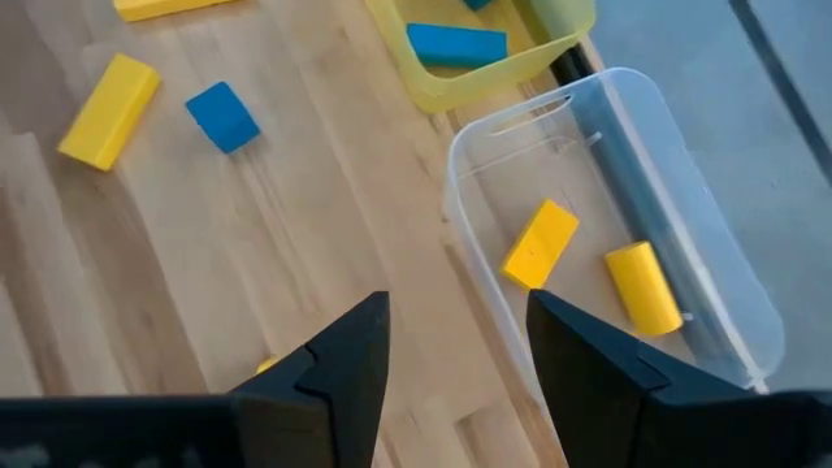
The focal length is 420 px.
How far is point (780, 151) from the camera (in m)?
1.41
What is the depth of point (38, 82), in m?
0.28
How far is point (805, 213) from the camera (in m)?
1.39
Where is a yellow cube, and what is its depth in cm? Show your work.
Pixel: (536, 252)
Edges: (518, 282), (562, 208)
Span in the image = √((562 - 518)² + (282 - 208)²) = 86 px
Real span ≈ 6.3 cm
Depth = focal length · real span / span in the image = 420 · 6.3 / 86 = 30.8 cm
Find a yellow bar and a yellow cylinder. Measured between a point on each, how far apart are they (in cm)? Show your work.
Yellow bar: pixel (102, 128), depth ≈ 27.3 cm
Yellow cylinder: pixel (640, 280), depth ≈ 29.2 cm
Offset across the image ≈ 37.4 cm
Depth offset = 29.2 - 27.3 = 1.9 cm
Straight-line distance = √(offset across the image² + depth offset²) = √(37.4² + 1.9²) = 37.4 cm
